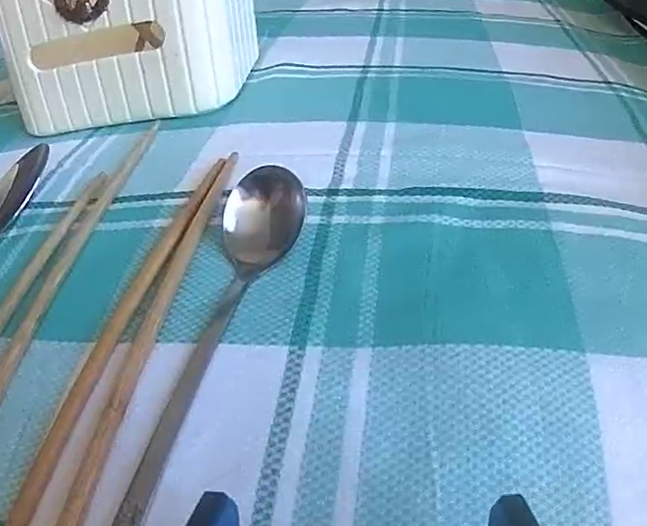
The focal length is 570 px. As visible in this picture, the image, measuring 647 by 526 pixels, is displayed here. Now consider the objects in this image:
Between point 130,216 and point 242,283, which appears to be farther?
point 130,216

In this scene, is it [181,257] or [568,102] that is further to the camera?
[568,102]

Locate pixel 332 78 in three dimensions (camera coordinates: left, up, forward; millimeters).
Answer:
(-5, 128, 375)

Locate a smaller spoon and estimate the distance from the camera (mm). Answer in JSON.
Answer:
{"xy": [18, 197], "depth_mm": 266}

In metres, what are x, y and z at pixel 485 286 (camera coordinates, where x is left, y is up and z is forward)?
(-0.060, -0.008, 0.205)

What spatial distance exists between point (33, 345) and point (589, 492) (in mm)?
203

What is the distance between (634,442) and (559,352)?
0.136 feet

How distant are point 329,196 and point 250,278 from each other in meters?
0.063

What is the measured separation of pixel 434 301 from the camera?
20.1 centimetres

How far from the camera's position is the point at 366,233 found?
236 millimetres

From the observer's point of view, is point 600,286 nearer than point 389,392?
No

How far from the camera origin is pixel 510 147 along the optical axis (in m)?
0.289

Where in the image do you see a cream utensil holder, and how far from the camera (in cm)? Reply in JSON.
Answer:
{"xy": [123, 24], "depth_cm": 30.4}

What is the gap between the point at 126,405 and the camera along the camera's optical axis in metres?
0.173

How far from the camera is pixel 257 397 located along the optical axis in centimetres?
17.4

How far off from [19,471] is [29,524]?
0.82 inches

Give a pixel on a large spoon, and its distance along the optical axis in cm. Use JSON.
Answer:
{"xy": [265, 221], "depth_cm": 22.3}

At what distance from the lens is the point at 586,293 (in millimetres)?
199

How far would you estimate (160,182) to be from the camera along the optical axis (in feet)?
0.935

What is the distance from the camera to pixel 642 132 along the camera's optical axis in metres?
0.308
